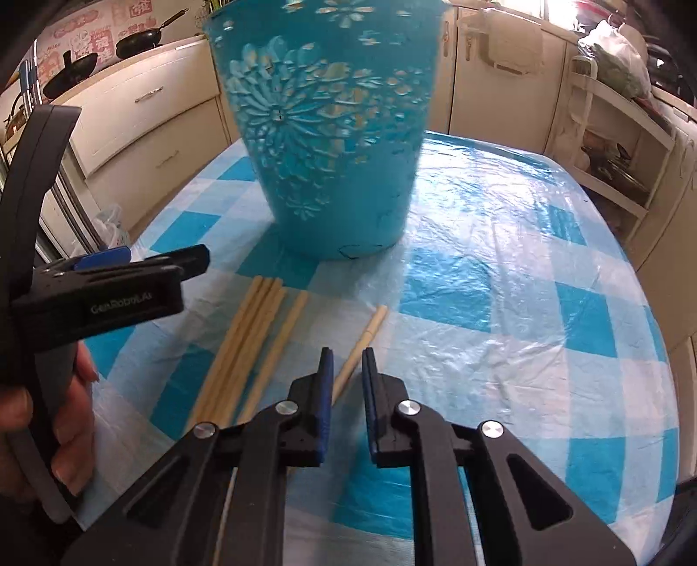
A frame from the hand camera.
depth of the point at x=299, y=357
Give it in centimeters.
13.1
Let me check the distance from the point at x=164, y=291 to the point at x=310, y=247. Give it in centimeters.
9.6
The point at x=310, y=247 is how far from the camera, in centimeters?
16.6
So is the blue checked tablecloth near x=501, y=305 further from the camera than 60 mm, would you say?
Yes
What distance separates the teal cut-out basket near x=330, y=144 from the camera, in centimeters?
10.4
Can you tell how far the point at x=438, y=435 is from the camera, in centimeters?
6.3
